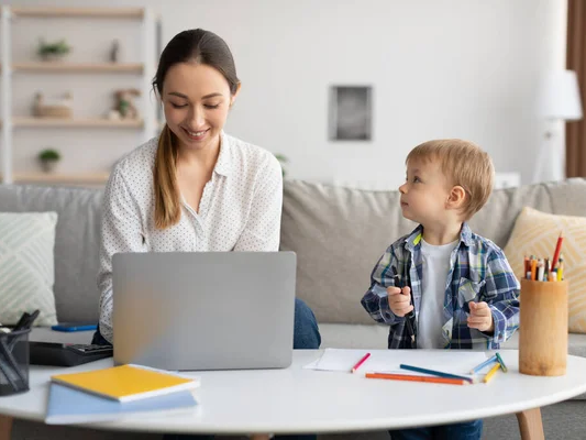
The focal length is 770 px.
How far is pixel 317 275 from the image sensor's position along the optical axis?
7.82 feet

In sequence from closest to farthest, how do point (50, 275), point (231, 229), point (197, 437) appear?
point (197, 437) → point (231, 229) → point (50, 275)

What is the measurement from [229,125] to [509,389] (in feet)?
14.3

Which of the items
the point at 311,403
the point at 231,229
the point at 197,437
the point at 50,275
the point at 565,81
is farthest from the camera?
the point at 565,81

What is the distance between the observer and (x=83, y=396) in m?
1.02

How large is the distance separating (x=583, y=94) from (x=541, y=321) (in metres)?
3.96

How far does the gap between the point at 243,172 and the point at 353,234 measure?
77 centimetres

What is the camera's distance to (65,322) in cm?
237

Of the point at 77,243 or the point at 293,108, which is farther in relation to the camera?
the point at 293,108

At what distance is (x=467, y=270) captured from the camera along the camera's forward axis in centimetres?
154

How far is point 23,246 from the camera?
2290mm

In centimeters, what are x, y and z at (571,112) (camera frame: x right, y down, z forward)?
(165, -63, 458)

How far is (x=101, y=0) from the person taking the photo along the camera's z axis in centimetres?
533

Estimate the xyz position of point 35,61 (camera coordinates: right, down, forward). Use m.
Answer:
(-1.78, -1.10, 5.36)

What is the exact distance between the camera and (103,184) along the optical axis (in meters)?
5.34

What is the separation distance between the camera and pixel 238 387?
3.56ft

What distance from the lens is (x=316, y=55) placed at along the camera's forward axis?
5273 millimetres

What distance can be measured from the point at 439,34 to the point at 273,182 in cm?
383

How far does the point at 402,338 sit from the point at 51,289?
120 centimetres

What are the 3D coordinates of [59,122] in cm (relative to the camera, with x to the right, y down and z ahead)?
(-155, -65, 515)

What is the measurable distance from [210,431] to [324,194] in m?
1.64

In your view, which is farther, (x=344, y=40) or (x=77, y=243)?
(x=344, y=40)

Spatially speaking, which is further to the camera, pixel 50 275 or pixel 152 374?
pixel 50 275
